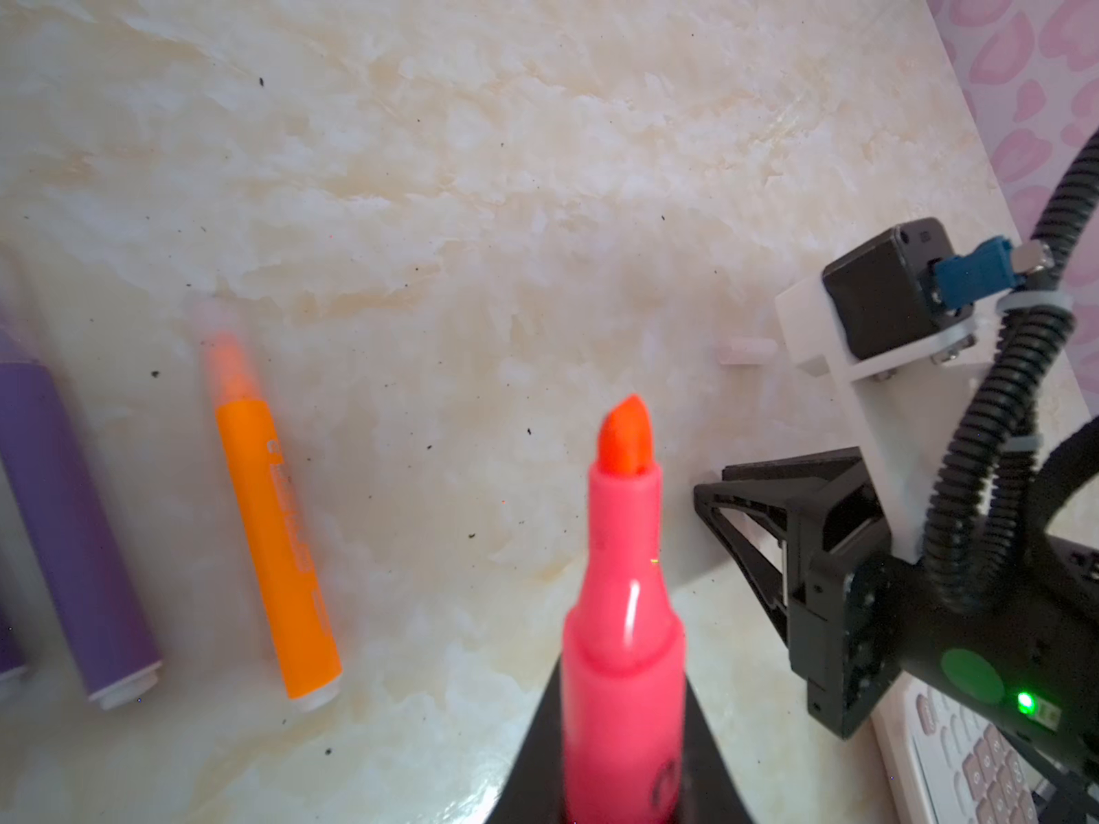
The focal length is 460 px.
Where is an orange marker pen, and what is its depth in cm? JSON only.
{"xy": [276, 543], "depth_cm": 15.2}
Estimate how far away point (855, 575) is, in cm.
13.6
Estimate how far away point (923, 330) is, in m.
0.130
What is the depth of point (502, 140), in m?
0.243
